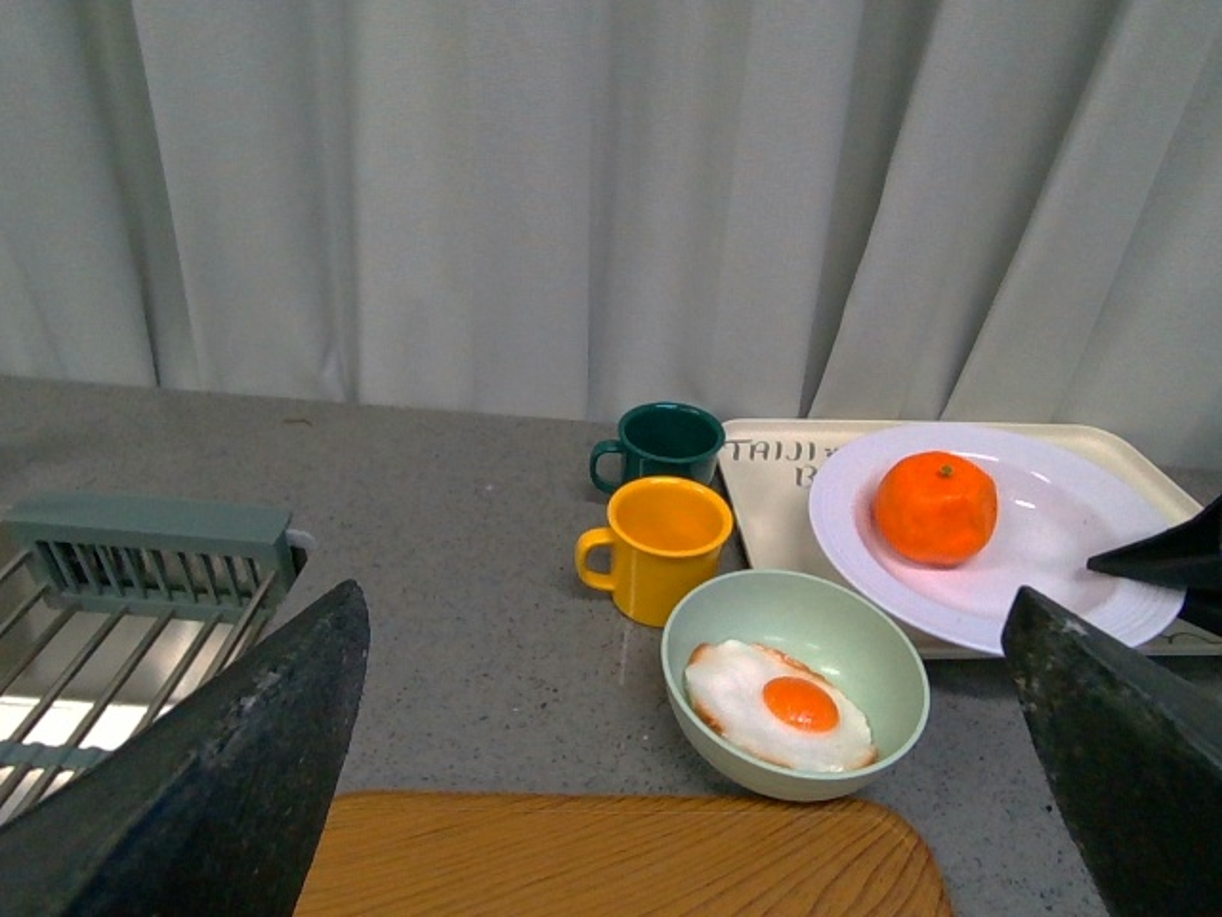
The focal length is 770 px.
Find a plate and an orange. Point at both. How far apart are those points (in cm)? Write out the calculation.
Plate: at (1062, 511), depth ~ 53.0 cm
Orange: at (936, 501), depth ~ 49.0 cm
Gap across the image ~ 10.7 cm
Depth gap = 53.0 - 49.0 = 4.0 cm
Distance = sqrt(gap across the image**2 + depth gap**2) = sqrt(10.7**2 + 4.0**2) = 11.4 cm
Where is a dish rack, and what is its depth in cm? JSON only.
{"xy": [134, 597], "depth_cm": 54.0}
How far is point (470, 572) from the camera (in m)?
0.51
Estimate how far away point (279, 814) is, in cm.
7.8
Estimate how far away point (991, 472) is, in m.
0.56
